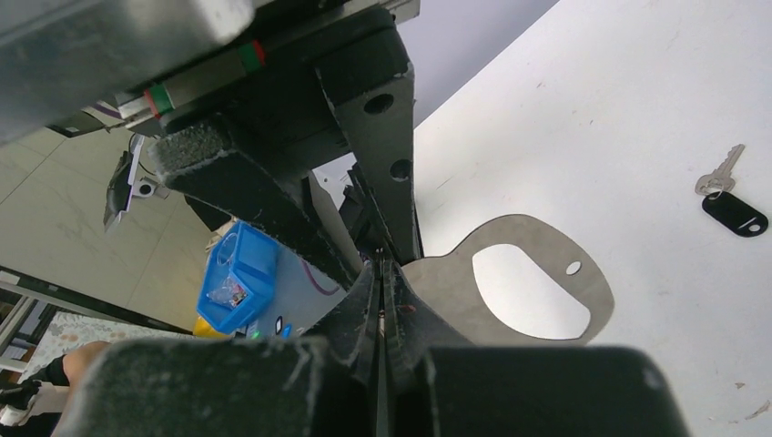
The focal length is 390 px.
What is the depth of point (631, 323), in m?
0.326
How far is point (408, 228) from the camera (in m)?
0.148
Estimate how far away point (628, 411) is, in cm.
3.0
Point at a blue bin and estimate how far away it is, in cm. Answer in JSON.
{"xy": [242, 259], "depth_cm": 88.3}
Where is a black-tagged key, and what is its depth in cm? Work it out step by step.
Pixel: (733, 213)
Endpoints: (726, 227), (743, 201)
Apparent span = √((743 - 726)² + (227 - 201)²) = 31 px
Physical span ≈ 2.3 cm
Depth = focal length · physical span / apparent span = 390 · 2.3 / 31 = 28.9 cm
